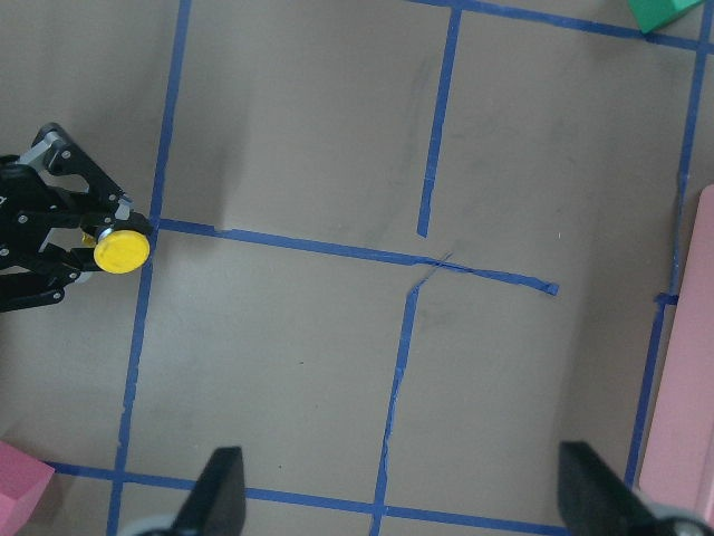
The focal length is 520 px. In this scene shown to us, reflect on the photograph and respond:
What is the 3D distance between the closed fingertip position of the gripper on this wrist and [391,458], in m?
0.350

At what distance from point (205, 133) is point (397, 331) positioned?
25.0cm

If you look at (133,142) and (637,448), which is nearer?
(133,142)

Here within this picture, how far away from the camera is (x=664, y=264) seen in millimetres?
488

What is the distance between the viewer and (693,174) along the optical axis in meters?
0.484

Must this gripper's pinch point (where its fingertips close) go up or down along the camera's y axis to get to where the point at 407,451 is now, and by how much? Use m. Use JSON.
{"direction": "down", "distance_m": 0.114}

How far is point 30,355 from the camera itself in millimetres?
471

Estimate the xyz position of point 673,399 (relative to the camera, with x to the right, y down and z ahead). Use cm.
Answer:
(28.6, 11.7, 46.8)

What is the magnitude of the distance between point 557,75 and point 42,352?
534 mm

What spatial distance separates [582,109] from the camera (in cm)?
47.7

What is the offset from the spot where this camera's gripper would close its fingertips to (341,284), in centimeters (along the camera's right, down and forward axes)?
(-2.7, -4.5, 31.7)

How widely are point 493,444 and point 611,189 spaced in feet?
0.867

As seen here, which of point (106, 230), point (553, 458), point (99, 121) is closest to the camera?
point (106, 230)

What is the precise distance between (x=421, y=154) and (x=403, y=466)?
0.957 feet

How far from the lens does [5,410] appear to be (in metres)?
0.473

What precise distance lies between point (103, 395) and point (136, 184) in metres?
0.196

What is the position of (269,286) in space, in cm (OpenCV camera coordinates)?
(-8.2, 1.5, 47.5)

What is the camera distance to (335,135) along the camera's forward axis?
47.0 centimetres

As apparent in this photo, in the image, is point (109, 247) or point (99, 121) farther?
point (99, 121)

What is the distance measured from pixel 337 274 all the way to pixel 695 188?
0.346m

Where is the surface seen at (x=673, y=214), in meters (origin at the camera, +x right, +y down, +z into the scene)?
(0.296, -0.052, 0.486)

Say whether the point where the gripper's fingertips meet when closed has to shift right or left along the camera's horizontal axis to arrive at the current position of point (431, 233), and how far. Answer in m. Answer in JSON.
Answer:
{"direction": "right", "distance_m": 0.055}

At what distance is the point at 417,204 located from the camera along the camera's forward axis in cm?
47.6

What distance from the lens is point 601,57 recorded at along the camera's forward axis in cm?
47.5

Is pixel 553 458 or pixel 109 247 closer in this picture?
pixel 109 247

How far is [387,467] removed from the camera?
1.605ft

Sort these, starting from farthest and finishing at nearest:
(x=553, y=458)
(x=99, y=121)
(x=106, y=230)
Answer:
(x=553, y=458) > (x=99, y=121) > (x=106, y=230)
